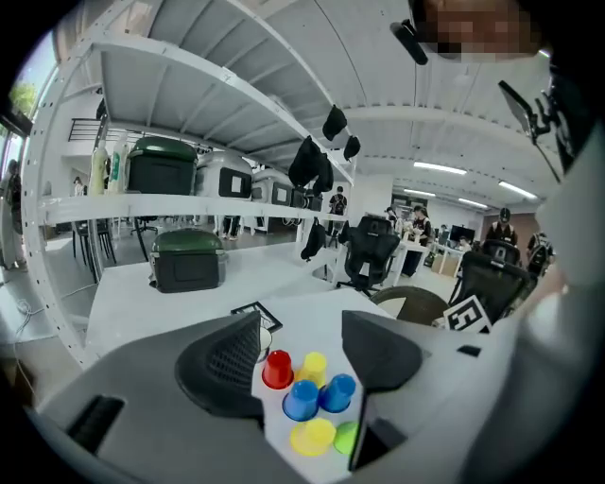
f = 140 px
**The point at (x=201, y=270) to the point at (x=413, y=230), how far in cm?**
Approx. 290.6 cm.

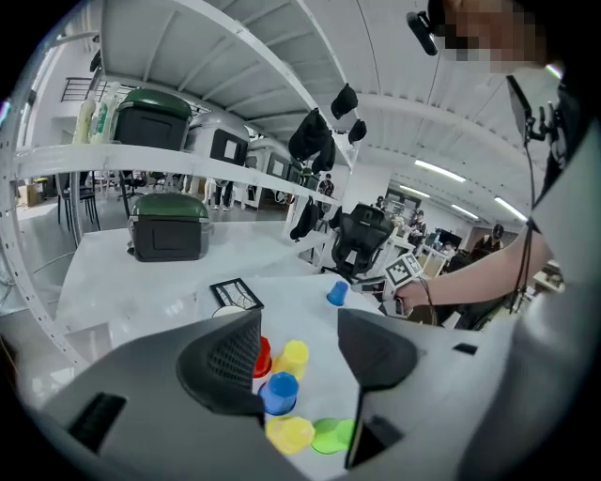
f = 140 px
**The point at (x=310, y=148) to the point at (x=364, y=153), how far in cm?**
Approx. 446.9 cm.

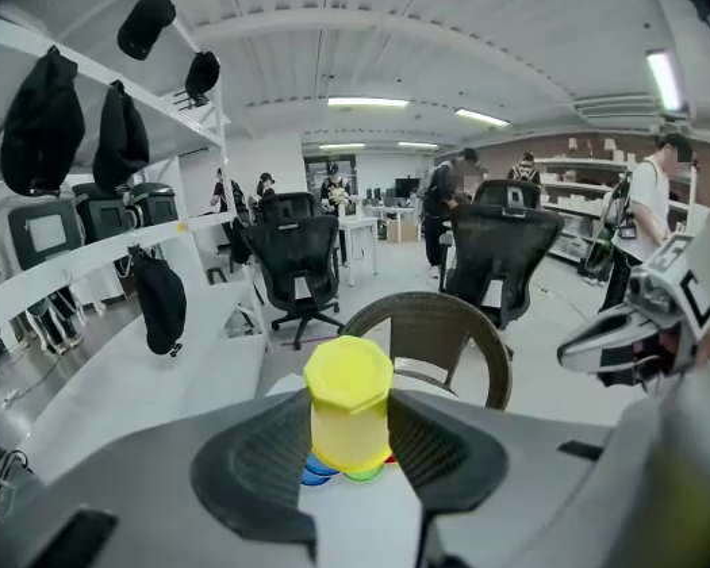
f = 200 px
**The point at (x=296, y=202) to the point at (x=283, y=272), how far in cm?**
Approx. 45.3 cm.

